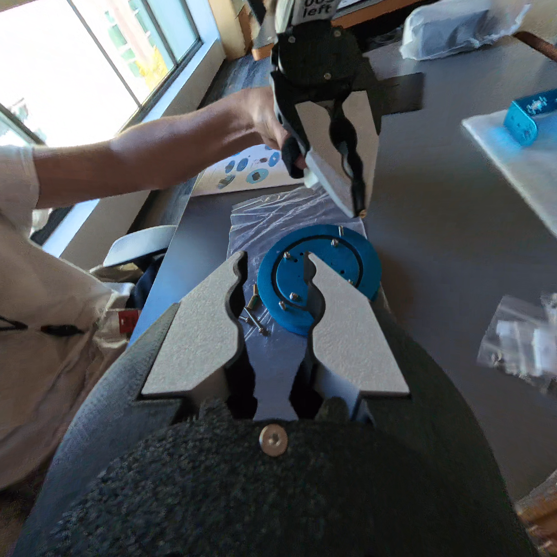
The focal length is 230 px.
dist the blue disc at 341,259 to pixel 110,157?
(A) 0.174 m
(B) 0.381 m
(B) 0.381 m
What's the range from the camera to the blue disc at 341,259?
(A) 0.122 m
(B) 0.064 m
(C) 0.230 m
(C) 0.230 m
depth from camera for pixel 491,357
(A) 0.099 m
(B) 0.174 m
(B) 0.174 m
